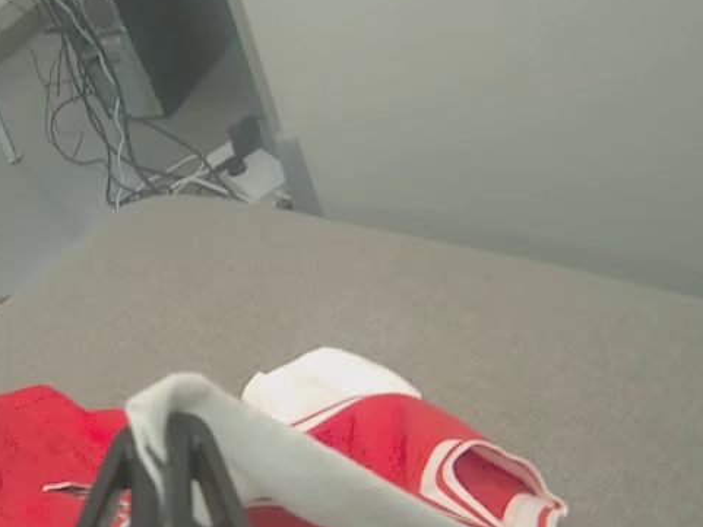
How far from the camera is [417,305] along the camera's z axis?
507 mm

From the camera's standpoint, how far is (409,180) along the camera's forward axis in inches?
37.09

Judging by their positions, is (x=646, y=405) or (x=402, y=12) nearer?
(x=646, y=405)

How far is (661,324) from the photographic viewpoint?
46.6 centimetres

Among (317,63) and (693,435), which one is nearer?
(693,435)

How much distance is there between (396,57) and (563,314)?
0.42 metres

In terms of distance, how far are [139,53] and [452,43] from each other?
2.385ft

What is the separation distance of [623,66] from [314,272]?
1.132ft

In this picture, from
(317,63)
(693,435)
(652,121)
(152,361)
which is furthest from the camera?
(317,63)

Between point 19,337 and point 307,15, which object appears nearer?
point 19,337

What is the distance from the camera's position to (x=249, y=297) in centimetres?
54.2

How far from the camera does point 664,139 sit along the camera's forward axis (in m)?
0.74

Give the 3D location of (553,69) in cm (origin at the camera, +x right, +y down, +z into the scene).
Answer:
(17.6, -17.7, 74.3)

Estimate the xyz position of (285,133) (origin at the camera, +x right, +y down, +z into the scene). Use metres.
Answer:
(-0.086, -0.167, 0.946)

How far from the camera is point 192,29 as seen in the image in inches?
56.54

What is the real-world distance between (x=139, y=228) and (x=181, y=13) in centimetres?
86.5

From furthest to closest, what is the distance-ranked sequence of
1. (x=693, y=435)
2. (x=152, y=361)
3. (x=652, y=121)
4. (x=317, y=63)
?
(x=317, y=63) > (x=652, y=121) > (x=152, y=361) > (x=693, y=435)

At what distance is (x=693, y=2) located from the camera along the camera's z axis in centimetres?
64.1

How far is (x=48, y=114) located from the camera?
156.1cm

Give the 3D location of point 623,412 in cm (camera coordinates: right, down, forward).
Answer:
(13.7, 7.8, 41.8)

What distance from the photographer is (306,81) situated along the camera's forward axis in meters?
0.90

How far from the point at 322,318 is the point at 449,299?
0.08 metres

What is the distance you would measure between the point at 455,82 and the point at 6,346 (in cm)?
52.4
